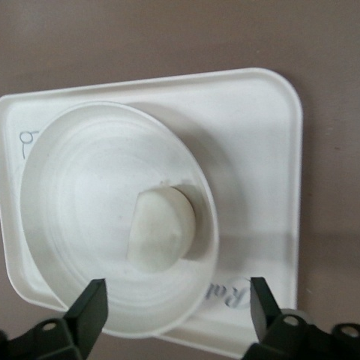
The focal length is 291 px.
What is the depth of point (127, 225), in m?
0.27
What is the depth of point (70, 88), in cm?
26.6
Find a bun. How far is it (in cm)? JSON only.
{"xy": [159, 228], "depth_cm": 22.1}
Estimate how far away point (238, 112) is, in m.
0.21
